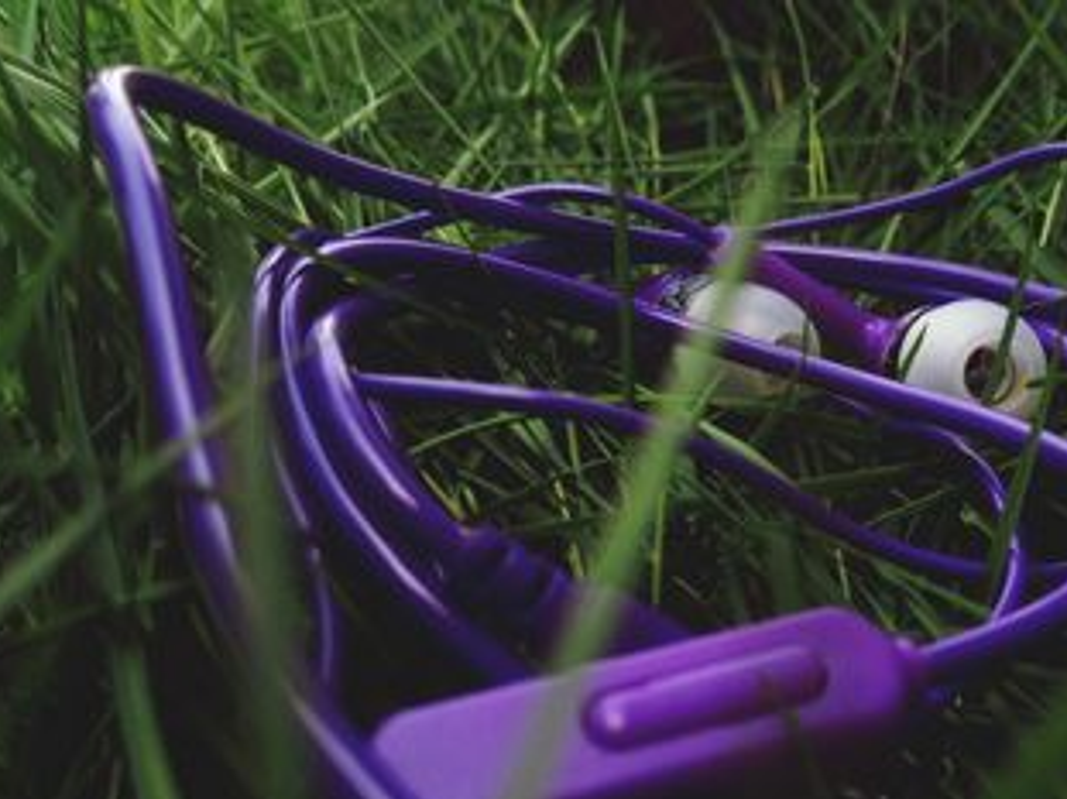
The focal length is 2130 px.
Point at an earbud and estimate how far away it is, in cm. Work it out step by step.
Pixel: (753, 324)
Endpoints: (687, 282), (818, 354)
Apparent size = sqrt((818 - 687)^2 + (354 - 282)^2) = 149 px
Real size: about 1.3 cm
Depth = focal length * real size / apparent size = 2130 * 1.3 / 149 = 18.6 cm
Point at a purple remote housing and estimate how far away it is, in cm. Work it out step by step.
Pixel: (657, 718)
Endpoints: (396, 773), (917, 663)
Apparent size = sqrt((917 - 396)^2 + (773 - 663)^2) = 532 px
Real size: about 3.2 cm
Depth = focal length * real size / apparent size = 2130 * 3.2 / 532 = 12.8 cm
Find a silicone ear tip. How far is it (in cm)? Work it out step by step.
Pixel: (972, 354)
Endpoints: (907, 334), (1041, 375)
Apparent size = sqrt((1041 - 907)^2 + (375 - 334)^2) = 140 px
Real size: about 1.2 cm
Depth = focal length * real size / apparent size = 2130 * 1.2 / 140 = 18.3 cm
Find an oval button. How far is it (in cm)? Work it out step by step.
Pixel: (708, 697)
Endpoints: (588, 725), (825, 666)
Apparent size = sqrt((825 - 588)^2 + (725 - 666)^2) = 244 px
Real size: about 1.5 cm
Depth = focal length * real size / apparent size = 2130 * 1.5 / 244 = 13.1 cm
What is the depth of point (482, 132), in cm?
23.2
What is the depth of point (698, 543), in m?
0.17
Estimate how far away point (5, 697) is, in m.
0.14
